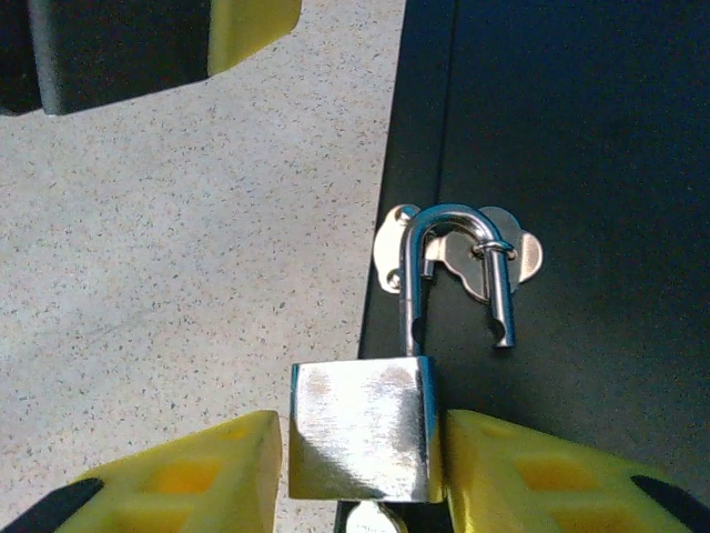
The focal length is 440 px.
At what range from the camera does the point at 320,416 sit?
0.292 ft

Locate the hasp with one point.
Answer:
[521,253]

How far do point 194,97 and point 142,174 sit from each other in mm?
84

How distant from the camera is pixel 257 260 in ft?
1.062

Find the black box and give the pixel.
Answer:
(577, 122)

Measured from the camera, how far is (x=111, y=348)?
1.094 feet

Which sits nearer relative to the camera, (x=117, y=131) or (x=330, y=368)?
(x=330, y=368)

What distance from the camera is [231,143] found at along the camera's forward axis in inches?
14.30

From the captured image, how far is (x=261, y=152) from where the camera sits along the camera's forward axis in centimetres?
35.3

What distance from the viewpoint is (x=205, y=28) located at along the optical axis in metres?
0.094

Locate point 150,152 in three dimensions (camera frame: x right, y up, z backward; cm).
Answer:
(-18.3, 10.5, -38.3)

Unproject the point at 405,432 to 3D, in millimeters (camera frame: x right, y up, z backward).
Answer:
(10, -32, -85)

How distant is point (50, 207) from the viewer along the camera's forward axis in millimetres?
395

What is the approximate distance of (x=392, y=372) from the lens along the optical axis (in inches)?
3.52

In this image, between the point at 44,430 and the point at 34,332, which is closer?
the point at 44,430

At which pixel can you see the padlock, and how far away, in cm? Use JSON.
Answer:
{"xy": [359, 428], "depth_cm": 8.7}

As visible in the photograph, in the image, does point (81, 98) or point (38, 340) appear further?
point (38, 340)

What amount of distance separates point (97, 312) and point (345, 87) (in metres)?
0.271

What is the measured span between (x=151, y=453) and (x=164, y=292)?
289 mm

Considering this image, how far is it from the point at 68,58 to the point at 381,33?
1.056ft
